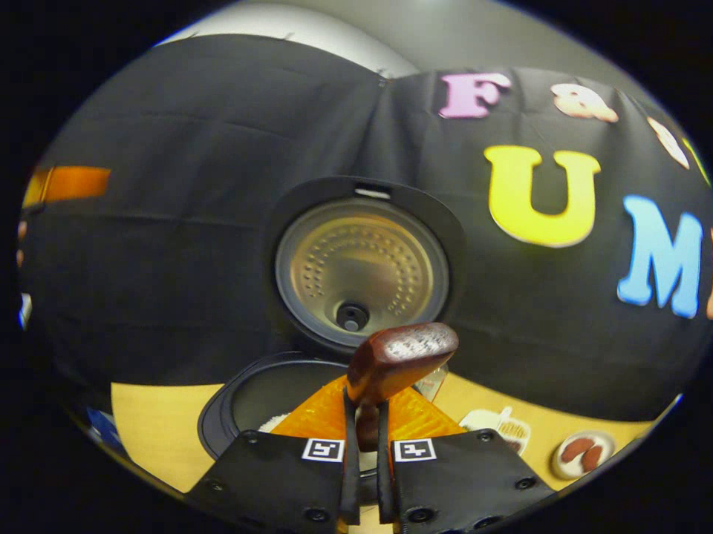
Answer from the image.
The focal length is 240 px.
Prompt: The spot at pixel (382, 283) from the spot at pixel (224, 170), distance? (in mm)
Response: Around 831 mm, point to point.

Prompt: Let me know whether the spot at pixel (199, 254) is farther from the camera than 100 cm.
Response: no

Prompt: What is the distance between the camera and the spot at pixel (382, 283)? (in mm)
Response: Close to 268 mm.

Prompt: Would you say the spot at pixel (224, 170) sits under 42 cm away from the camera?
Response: no

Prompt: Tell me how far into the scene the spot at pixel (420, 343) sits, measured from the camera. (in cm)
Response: About 7.1 cm from the camera.

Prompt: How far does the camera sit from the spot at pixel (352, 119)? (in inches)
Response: Somewhere near 40.3 in.

